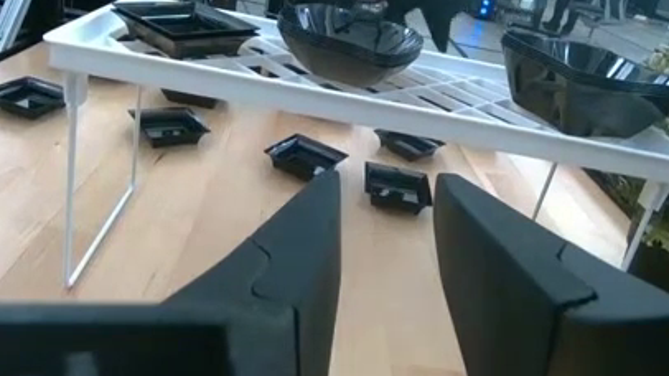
Input: gripper aperture needed for the square black mini plate located at (300, 155), in mm? Use a full sentence.
Output: From the image, the width of the square black mini plate located at (300, 155) is estimated at 56 millimetres.
Input: How far does the square black mini plate located at (300, 155) lie from the point of view of this shot, in mm? Use a full sentence.
Output: The camera's distance to the square black mini plate located at (300, 155) comes out to 491 millimetres.
Input: Let me know the depth of the rounded black dish located at (353, 47). (Unit: mm) Use a full sentence.
Output: The camera's distance to the rounded black dish located at (353, 47) comes out to 263 millimetres.
